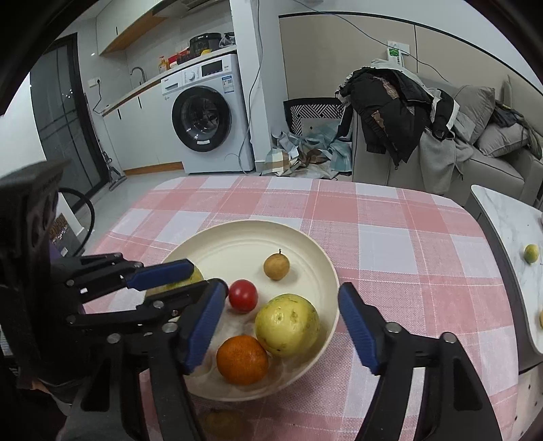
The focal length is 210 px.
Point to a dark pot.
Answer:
(204, 41)

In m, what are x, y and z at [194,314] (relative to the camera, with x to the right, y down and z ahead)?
(-0.039, 0.037, 0.084)

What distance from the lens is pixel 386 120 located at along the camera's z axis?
0.642m

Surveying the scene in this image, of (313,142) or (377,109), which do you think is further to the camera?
(313,142)

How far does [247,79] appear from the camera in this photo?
0.920 m

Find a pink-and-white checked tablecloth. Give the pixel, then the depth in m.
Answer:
[390,237], 0.232 m

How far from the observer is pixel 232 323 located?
175mm

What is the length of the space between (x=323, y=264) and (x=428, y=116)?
3.357ft

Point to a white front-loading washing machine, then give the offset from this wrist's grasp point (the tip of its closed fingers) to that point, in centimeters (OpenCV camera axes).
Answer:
(208,117), offset (-53.3, -88.5, 114.2)

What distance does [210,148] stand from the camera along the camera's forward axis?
1.201m

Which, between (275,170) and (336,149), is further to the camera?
(336,149)

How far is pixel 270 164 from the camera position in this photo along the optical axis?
3.771ft

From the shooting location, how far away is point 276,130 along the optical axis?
125.6 centimetres

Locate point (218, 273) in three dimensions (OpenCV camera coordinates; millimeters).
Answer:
(-69, 43, 217)

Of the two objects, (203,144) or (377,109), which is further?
(203,144)

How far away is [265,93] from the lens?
999mm

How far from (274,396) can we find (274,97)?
1.417 meters

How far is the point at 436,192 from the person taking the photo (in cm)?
78.4

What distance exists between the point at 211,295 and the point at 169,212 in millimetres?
290

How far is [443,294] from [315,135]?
4.875ft
